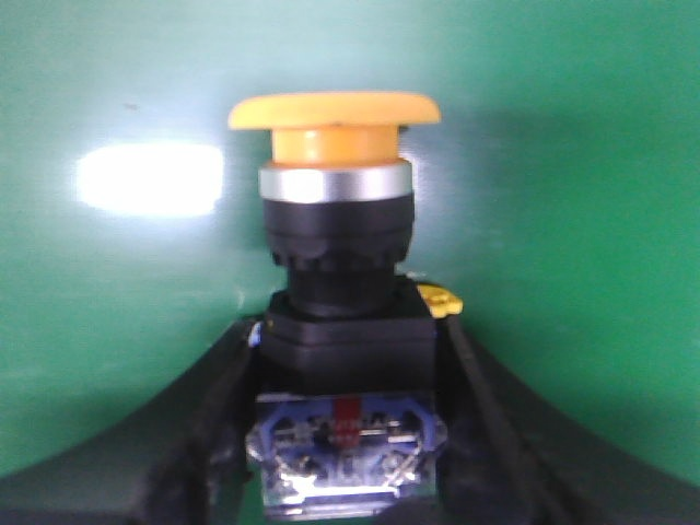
Q1. Calculate the distance from the spot at <324, 500> to the yellow-orange cap at <334, 109>. A rough figure will do.
A1. About 7 cm, straight-line.

Q2. how far is the spot at <305, 376> from the button at <334, 197> in real life
A rough figure will do.
A2. I get 3 cm.

Q3. Determine whether the yellow-orange cap at <334, 109> is positioned at a distance of less than 4 cm from the camera. (yes/no)
A3. No.

Q4. The spot at <206, 212> further away than the button at <334, 197>? (yes/no)
A4. Yes.

Q5. Checking: how far is the spot at <211, 407> from the spot at <433, 331>? A rough figure will do.
A5. Around 4 cm, point to point.

Q6. Quick one: depth of the spot at <324, 500>? A rough figure will do.
A6. Close to 11 cm.

